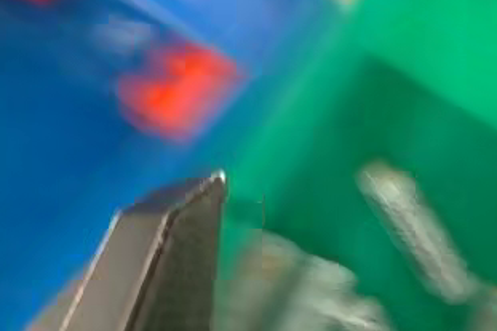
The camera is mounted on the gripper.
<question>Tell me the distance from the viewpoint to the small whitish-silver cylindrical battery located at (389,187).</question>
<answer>Roughly 23.0 cm.</answer>
